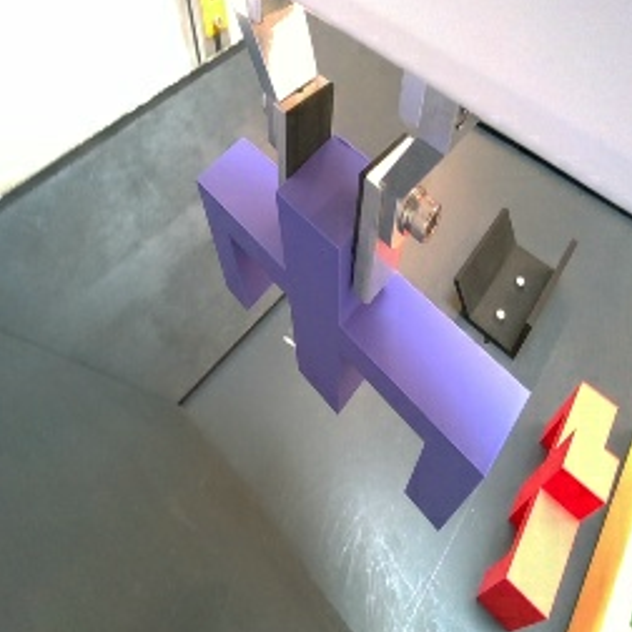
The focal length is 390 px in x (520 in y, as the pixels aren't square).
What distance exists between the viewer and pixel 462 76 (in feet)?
0.226

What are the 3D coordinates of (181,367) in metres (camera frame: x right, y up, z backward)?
(-0.139, -0.040, -0.405)

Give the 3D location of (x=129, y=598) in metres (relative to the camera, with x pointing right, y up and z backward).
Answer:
(-0.110, -0.125, -0.227)

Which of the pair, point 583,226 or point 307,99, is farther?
point 583,226

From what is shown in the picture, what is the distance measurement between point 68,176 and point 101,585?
0.896 feet

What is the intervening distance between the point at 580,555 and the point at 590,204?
37.1 cm

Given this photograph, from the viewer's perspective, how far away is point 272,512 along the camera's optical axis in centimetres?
36.2

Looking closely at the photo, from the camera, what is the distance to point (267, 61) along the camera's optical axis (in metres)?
0.131

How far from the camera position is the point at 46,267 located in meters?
0.345

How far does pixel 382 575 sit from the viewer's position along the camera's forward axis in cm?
33.8

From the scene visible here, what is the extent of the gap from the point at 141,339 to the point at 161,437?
82mm

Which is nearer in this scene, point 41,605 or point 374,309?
point 374,309

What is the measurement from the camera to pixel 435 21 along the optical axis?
0.067 meters

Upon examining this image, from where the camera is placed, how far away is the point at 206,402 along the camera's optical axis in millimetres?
412

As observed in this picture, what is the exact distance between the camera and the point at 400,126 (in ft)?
1.823

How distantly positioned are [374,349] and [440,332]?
2.8 cm

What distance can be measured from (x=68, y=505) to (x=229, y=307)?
219mm

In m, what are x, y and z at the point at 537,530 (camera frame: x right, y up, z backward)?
(0.165, -0.120, -0.291)

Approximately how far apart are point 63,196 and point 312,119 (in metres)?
0.310

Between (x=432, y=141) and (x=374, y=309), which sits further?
(x=374, y=309)

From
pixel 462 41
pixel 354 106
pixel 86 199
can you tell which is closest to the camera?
pixel 462 41

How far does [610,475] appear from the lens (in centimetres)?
27.5

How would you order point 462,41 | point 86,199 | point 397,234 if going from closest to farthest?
point 462,41, point 397,234, point 86,199
